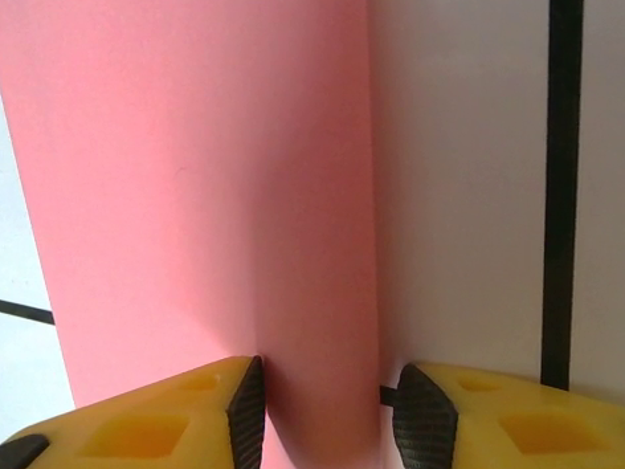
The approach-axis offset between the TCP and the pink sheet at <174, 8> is 1.8 centimeters.
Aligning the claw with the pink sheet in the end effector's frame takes 2.7 centimeters to the left and 6.1 centimeters up.
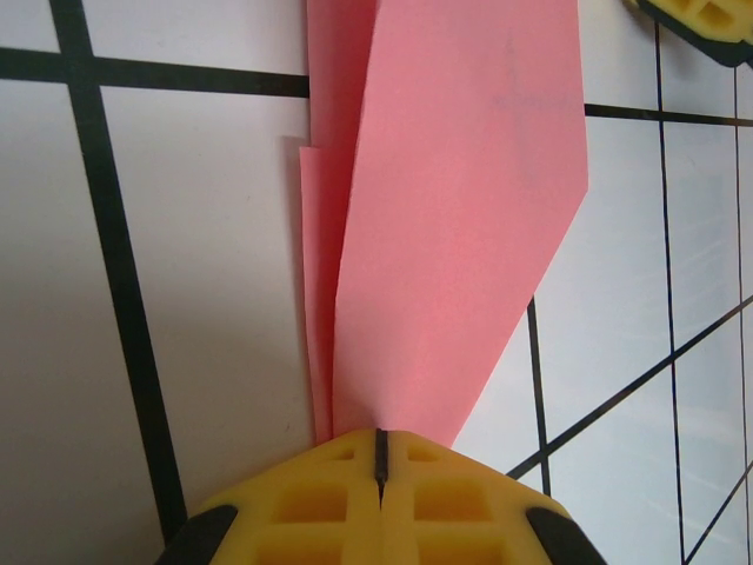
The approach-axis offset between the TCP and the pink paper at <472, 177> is 4.4 centimeters.
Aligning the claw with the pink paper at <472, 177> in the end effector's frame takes 2.2 centimeters to the right and 4.6 centimeters up.
